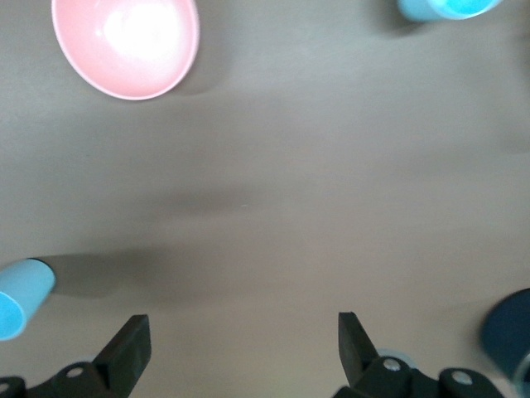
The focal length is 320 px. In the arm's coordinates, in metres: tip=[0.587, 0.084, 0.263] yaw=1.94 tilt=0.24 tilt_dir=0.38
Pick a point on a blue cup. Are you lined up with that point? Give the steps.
Blue cup: pixel (28, 279)
Spot straight below the gripper: (255, 173)
Offset right in the picture ≈ -0.296 m
Offset up in the picture ≈ -0.124 m
Picture right, in the arm's axes = (cos(yaw), sin(yaw)) = (cos(1.94), sin(1.94)) = (-0.361, 0.933)
Picture up, in the arm's axes = (-sin(yaw), cos(yaw)) = (-0.933, -0.361)
Move = offset right · picture right + offset up · picture up = -0.296 · (-0.361, 0.933) + (-0.124) · (-0.933, -0.361) = (0.223, -0.231) m
New position = tip + move = (0.587, 0.084) + (0.223, -0.231) = (0.810, -0.147) m
Length of the move = √(0.223² + (-0.231)²) = 0.321 m
Lined up (within 0.02 m)? 0.321 ≥ 0.02, so no
